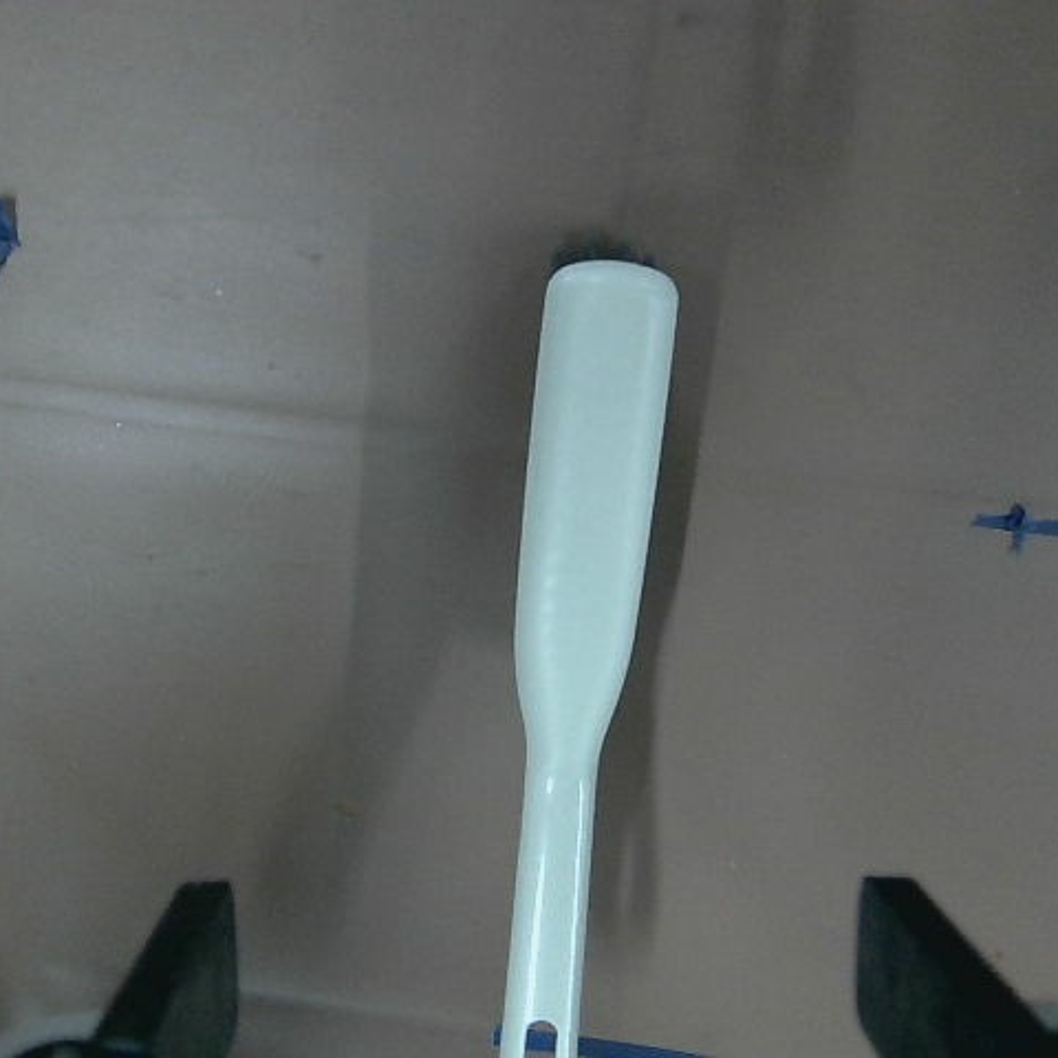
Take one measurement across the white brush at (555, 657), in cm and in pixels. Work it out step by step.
Real size ≈ 3.4 cm
Opposite edges: (517, 653), (627, 667)
Apparent size = √((627 - 517)² + (667 - 653)²) = 111 px
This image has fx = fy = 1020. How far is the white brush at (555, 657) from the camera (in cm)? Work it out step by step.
Depth = focal length · real size / apparent size = 1020 · 3.4 / 111 = 31.2 cm
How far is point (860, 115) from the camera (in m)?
0.328
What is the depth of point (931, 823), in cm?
39.1
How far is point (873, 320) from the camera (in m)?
0.344
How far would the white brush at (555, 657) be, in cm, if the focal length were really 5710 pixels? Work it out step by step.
Depth = focal length · real size / apparent size = 5710 · 3.4 / 111 = 174.9 cm
